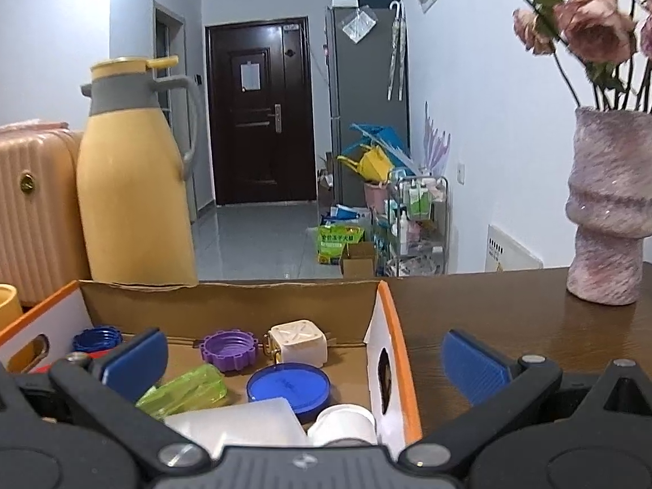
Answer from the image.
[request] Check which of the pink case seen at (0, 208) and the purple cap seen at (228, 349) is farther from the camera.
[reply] the pink case
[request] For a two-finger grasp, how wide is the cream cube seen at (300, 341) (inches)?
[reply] 2.0 inches
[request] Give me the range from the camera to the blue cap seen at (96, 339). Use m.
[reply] 0.391 meters
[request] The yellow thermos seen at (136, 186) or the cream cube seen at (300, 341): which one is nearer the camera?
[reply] the cream cube
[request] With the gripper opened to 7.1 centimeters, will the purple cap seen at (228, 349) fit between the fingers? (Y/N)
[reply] Y
